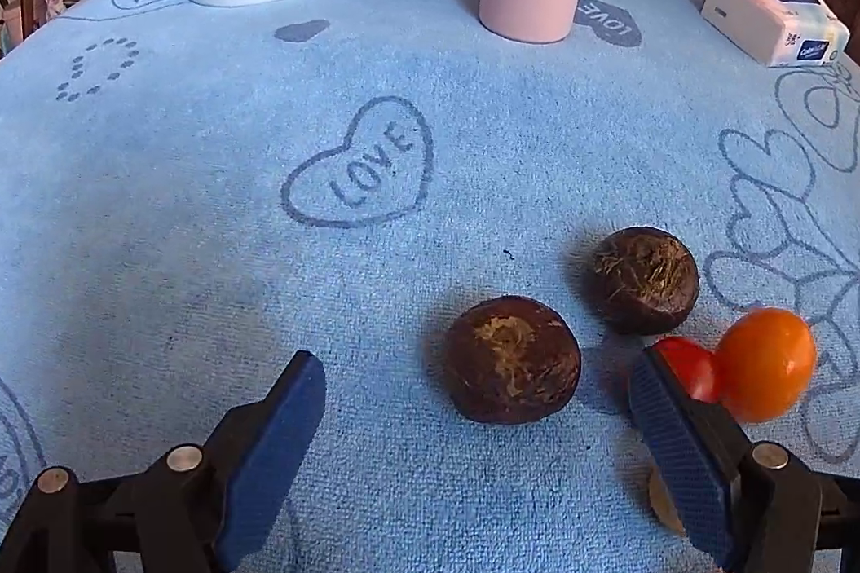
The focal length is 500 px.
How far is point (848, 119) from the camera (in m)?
0.311
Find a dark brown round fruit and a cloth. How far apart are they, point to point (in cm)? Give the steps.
Dark brown round fruit: pixel (511, 353), depth ≈ 13.2 cm
Cloth: pixel (176, 195), depth ≈ 17.4 cm
Difference across the image ≈ 13.7 cm
Depth difference = 17.4 − 13.2 = 4.2 cm
Total distance = √(difference across the image² + depth difference²) = √(13.7² + 4.2²) = 14.3 cm
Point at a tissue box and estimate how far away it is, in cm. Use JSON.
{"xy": [791, 29], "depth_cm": 32.2}
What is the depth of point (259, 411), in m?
0.085
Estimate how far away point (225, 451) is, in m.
0.073
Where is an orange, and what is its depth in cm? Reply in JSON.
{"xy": [765, 353], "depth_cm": 12.8}
